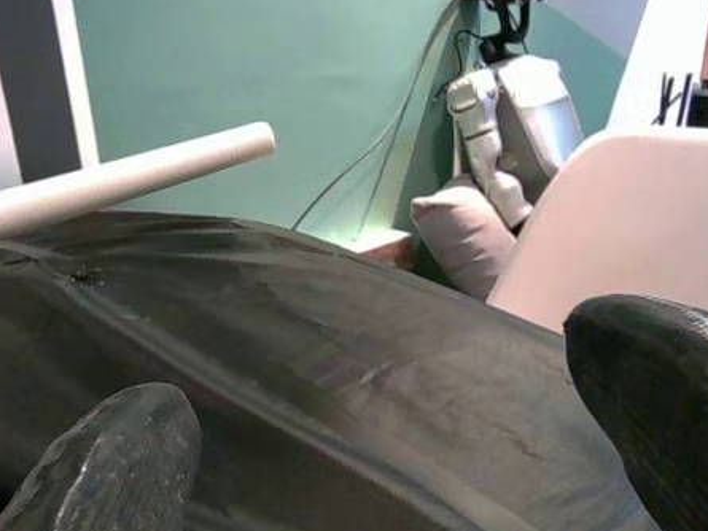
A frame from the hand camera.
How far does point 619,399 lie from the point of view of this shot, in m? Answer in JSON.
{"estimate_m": 0.089}

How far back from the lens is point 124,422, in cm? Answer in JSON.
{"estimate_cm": 8.1}

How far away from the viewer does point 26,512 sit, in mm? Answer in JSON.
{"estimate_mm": 64}

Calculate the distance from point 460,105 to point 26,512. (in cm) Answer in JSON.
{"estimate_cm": 112.8}

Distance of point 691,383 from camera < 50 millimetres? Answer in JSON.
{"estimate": false}

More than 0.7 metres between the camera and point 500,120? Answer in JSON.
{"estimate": true}

